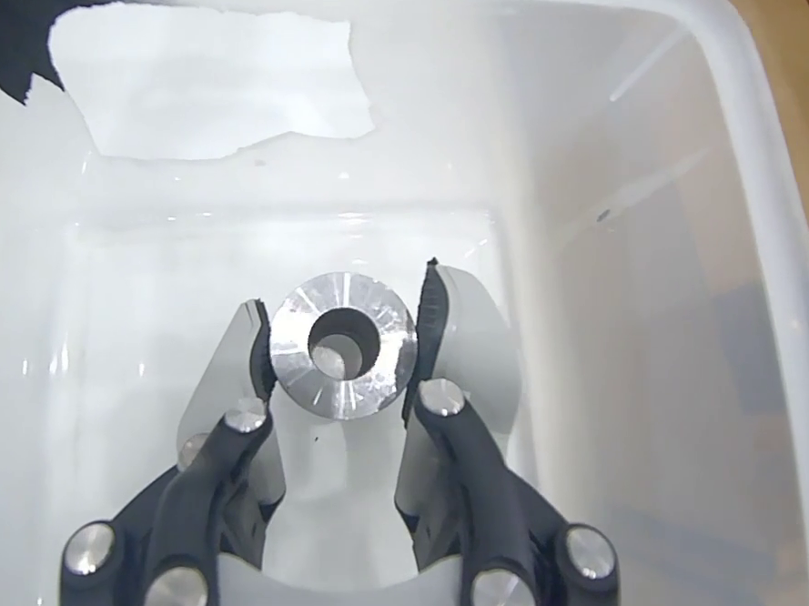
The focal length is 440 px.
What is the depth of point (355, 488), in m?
0.15
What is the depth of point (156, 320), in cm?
15.8
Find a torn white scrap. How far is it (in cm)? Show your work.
Position in the image: (161, 81)
Edges: (63, 81), (359, 81)
Size in pixels = 359 - 63 = 296 px
True size ≈ 7.0 cm
Depth = focal length × true size / size in pixels = 440 × 7.0 / 296 = 10.4 cm
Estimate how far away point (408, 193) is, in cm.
17.0
